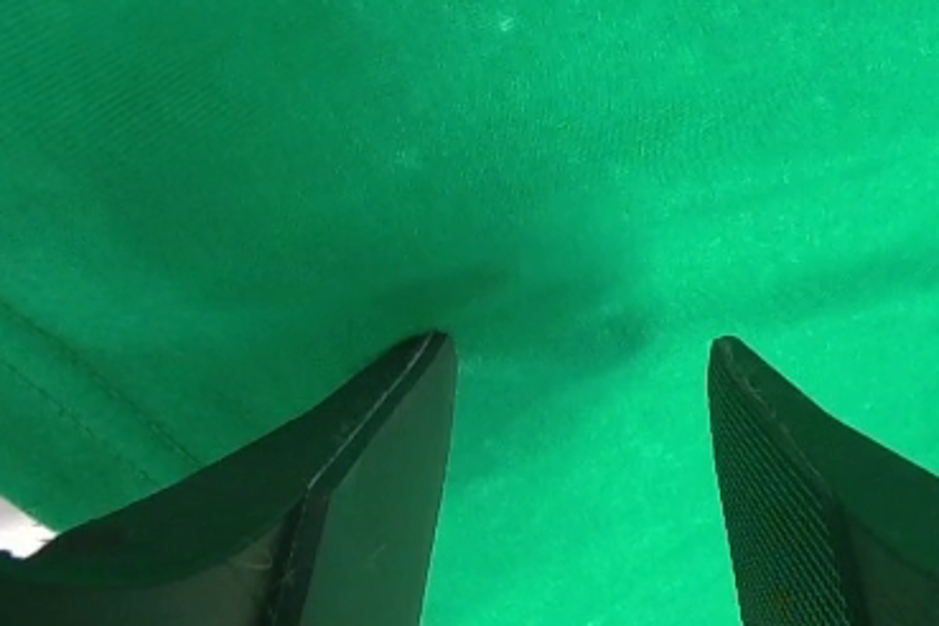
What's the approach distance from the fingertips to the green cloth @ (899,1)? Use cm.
4.4 cm

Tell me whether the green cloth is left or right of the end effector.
Right

